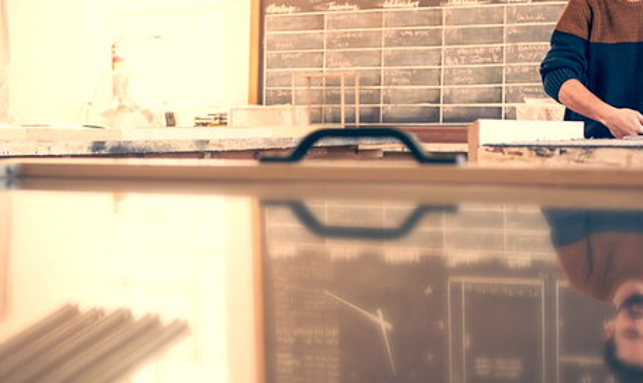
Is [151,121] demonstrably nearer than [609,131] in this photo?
No

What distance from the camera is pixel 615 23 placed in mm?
2055

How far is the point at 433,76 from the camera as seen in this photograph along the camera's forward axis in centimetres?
437

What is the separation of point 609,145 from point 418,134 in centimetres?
297

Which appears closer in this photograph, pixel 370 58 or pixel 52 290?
pixel 52 290

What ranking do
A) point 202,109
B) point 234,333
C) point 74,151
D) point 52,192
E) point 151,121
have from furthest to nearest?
point 202,109 → point 151,121 → point 74,151 → point 52,192 → point 234,333

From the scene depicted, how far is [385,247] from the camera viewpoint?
1.28 feet

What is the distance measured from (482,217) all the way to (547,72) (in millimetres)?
1651

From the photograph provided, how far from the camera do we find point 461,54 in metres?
4.29

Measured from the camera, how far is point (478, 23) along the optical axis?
13.9 ft

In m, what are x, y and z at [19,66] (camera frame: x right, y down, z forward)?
(-2.03, -0.85, 5.04)

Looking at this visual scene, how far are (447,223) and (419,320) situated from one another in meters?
0.24

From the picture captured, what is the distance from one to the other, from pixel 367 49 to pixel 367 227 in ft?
13.7

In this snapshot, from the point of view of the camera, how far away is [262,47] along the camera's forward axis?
4.82 meters

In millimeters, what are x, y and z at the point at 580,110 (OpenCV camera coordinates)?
(710, -222, 1925)

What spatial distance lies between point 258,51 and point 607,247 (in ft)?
15.1

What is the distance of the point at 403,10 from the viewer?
444 cm

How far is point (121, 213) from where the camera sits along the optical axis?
0.57m

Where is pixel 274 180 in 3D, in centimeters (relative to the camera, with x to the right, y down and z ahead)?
(-5, -1, 77)

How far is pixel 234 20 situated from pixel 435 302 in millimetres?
4843

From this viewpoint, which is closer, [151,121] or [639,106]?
[639,106]

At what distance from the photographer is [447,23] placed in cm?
432

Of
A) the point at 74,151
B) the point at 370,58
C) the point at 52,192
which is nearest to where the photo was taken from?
the point at 52,192
